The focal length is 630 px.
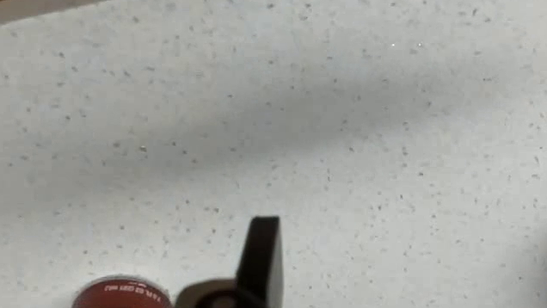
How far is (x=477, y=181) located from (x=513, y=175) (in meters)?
0.020

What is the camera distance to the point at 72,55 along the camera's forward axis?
0.288m

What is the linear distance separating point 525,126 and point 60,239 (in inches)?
9.97

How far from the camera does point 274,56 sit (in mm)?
293

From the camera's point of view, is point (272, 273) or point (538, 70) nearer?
point (272, 273)

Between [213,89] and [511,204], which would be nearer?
[213,89]

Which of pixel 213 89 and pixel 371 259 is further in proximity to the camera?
pixel 371 259

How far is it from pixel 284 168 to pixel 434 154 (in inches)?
3.16

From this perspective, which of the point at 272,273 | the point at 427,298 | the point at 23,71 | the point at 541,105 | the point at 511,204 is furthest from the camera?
the point at 427,298

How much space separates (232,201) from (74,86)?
97 millimetres

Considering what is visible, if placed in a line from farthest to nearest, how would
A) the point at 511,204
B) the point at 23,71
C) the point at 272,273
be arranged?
the point at 511,204 → the point at 23,71 → the point at 272,273

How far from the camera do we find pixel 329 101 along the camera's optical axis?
307 millimetres

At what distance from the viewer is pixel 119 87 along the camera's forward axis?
0.298m

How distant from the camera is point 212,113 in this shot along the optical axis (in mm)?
308

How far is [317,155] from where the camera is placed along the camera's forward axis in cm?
32.4

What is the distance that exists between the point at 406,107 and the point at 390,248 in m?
0.094

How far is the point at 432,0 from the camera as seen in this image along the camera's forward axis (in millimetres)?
282

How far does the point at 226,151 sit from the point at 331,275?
10.7cm

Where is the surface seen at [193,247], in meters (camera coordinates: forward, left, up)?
(0.352, 0.044, -0.052)

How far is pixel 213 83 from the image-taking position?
298 mm

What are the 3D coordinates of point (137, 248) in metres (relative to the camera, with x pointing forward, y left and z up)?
(0.350, 0.074, -0.052)

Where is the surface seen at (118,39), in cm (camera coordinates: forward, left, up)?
(28.5, 6.7, 5.0)

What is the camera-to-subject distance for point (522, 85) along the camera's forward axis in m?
0.308
